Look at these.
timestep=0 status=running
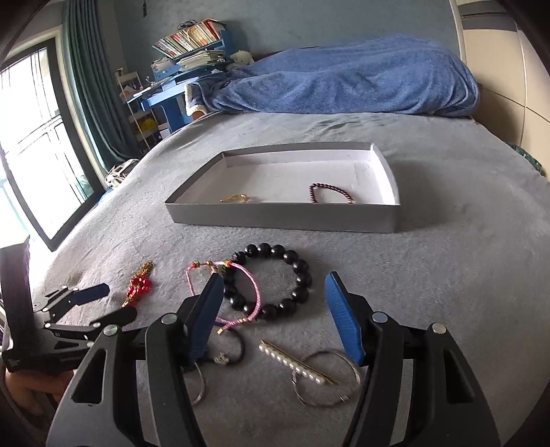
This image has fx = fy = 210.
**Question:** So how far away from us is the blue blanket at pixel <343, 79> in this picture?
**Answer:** 26.6 in

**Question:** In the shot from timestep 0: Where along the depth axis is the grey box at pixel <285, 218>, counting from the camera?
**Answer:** 8.9 in

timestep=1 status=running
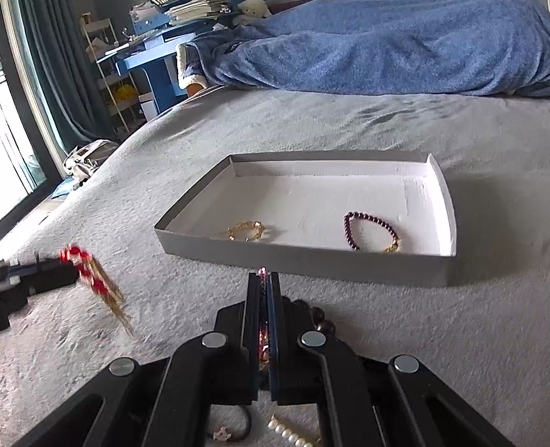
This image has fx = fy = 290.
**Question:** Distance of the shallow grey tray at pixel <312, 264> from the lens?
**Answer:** 9.6 in

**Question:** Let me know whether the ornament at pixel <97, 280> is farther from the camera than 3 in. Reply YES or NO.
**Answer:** YES

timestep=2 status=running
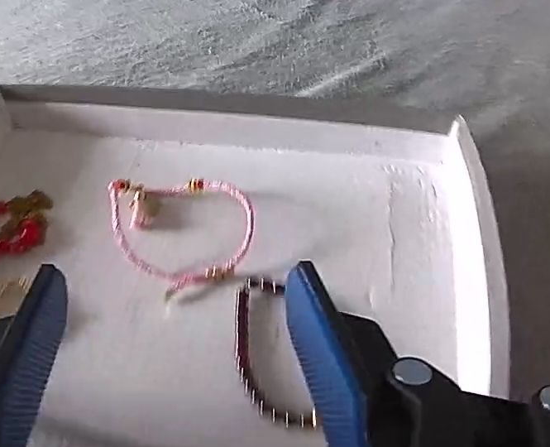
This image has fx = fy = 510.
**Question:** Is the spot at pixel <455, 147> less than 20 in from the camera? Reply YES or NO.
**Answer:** YES

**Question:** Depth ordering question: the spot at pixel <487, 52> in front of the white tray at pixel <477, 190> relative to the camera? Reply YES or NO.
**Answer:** NO

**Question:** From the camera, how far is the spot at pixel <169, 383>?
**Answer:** 8.0 in

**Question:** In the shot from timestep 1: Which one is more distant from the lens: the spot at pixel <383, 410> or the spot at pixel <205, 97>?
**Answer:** the spot at pixel <205, 97>

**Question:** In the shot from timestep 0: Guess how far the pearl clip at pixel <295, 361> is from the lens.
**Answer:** 5.1 in

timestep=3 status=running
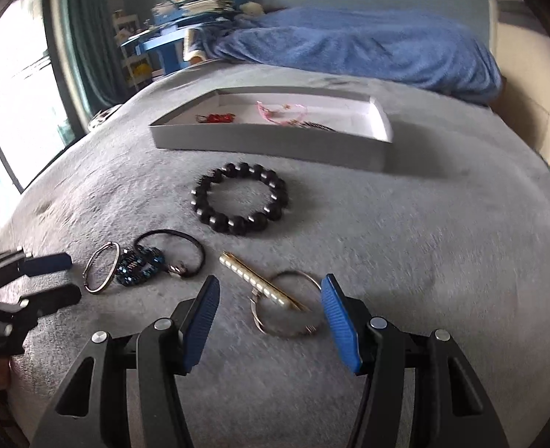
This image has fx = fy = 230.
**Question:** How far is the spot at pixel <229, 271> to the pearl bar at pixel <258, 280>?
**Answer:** 0.9 in

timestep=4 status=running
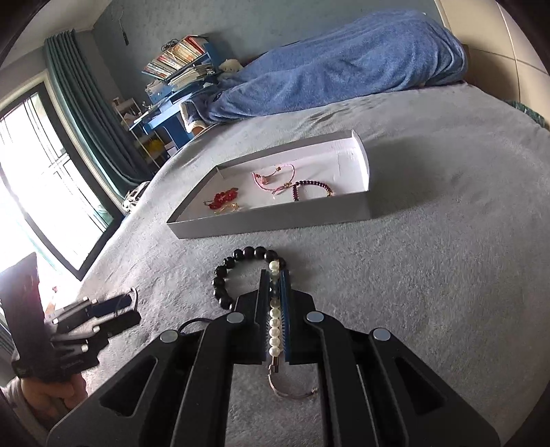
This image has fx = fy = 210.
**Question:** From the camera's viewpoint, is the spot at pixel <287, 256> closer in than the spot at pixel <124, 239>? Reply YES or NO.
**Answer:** YES

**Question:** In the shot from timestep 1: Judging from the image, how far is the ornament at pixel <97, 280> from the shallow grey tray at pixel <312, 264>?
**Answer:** 6.8 in

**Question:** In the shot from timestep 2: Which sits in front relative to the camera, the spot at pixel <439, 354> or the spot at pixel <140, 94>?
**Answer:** the spot at pixel <439, 354>

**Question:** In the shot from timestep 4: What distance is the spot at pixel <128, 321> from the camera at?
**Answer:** 6.0 in

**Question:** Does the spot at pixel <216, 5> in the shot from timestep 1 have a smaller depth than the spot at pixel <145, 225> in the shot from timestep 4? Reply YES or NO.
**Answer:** NO

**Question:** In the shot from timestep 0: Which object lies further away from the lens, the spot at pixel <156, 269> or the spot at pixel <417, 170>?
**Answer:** the spot at pixel <417, 170>

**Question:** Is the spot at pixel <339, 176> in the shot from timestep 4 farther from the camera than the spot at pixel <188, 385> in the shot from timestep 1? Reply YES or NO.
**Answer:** YES

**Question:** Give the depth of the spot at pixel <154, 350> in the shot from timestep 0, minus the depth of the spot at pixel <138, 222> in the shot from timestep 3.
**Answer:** -5.1 in

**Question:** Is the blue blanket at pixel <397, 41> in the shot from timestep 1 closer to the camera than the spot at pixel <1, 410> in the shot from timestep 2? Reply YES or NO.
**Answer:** NO

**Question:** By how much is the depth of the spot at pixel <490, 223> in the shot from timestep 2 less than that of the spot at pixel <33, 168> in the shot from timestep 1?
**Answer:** 53.0 in

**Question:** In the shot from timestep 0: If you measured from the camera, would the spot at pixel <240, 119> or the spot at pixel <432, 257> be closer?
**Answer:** the spot at pixel <432, 257>

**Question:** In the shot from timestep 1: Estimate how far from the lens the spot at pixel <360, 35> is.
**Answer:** 29.6 in

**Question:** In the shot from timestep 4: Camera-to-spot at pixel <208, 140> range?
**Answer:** 32.7 in

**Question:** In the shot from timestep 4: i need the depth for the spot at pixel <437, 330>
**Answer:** 4.1 in

